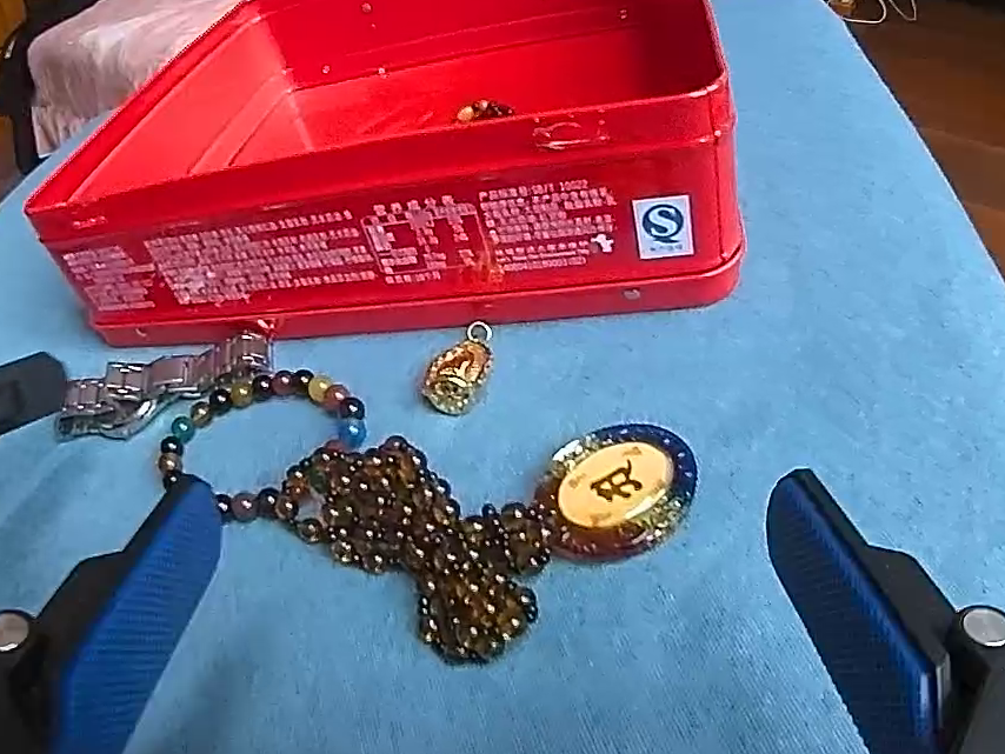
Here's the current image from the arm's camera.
[request] I need to know which of the red tin box and the round medallion is farther from the camera.
a) the round medallion b) the red tin box
[reply] b)
[request] What distance separates the gold pendant at x=457, y=375 from the camera?
a) 0.107 m b) 0.196 m
[reply] b)
[request] Would you mind estimating how wide the round medallion is?
a) 0.066 m b) 0.018 m c) 0.126 m d) 0.035 m
[reply] d)
